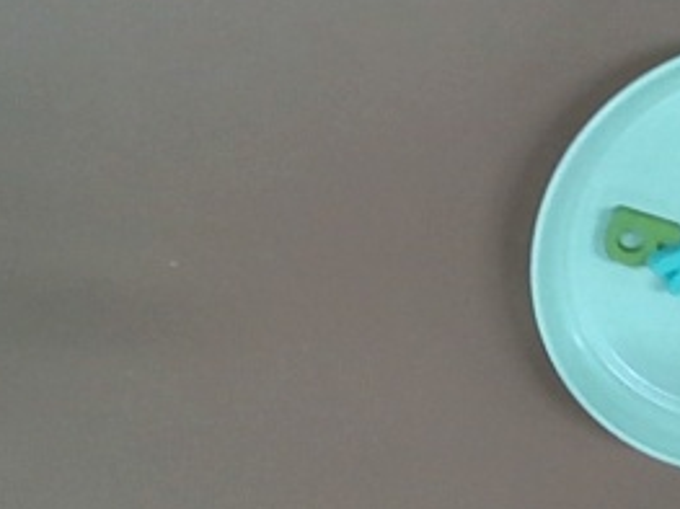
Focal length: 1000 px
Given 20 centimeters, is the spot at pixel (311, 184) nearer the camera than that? no
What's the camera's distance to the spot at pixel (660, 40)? 41.4 centimeters
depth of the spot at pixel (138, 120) 47.1 centimeters
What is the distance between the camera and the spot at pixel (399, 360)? 48.0 centimeters
